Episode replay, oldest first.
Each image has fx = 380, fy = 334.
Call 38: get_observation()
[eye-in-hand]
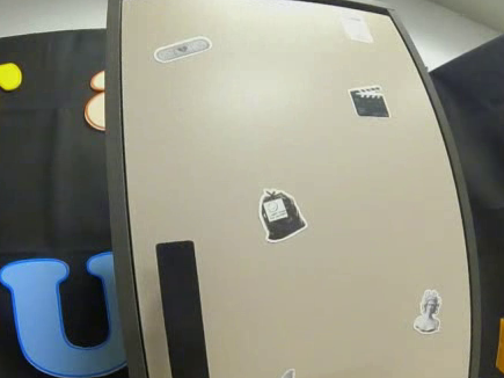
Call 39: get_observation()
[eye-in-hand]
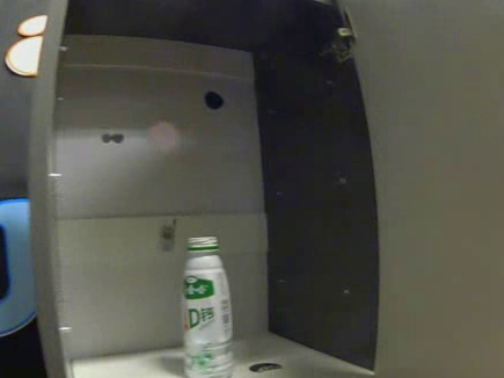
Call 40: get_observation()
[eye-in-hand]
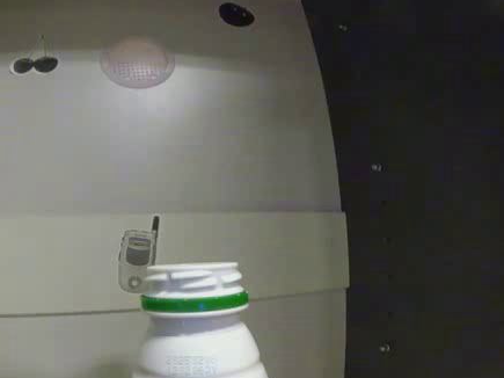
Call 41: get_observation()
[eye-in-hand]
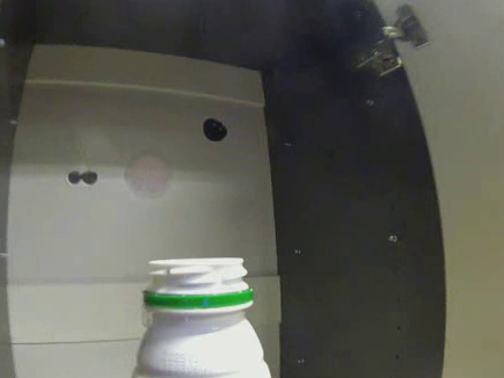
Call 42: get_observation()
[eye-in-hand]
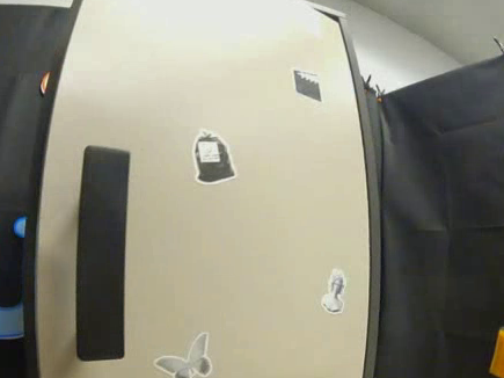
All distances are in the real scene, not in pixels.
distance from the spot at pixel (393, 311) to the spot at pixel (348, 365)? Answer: 104.3 centimeters
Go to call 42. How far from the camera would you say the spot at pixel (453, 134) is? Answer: 127.0 centimeters
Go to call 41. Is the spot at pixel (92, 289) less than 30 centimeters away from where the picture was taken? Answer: Nope
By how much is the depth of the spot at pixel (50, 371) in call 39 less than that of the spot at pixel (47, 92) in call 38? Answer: 61.2 centimeters
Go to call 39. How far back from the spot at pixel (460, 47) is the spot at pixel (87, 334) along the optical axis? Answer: 18.5 centimeters
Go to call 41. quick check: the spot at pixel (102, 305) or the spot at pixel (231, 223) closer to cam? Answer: The spot at pixel (102, 305)
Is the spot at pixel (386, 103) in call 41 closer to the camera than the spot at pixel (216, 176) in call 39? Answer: Yep
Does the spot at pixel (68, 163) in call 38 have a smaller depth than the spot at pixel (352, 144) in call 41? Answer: Nope
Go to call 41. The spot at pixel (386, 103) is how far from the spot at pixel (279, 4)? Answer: 18.7 centimeters
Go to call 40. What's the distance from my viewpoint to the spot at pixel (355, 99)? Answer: 33.1 centimeters
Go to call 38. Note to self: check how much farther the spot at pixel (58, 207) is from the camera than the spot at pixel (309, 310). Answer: 41.4 centimeters
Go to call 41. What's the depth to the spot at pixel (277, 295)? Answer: 51.8 centimeters
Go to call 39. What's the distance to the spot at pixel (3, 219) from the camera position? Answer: 59.7 centimeters
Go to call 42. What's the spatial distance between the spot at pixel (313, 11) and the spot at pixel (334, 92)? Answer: 17.5 centimeters
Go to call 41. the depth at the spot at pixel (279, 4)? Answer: 40.5 centimeters
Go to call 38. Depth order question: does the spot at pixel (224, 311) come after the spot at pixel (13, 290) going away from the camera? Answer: Nope
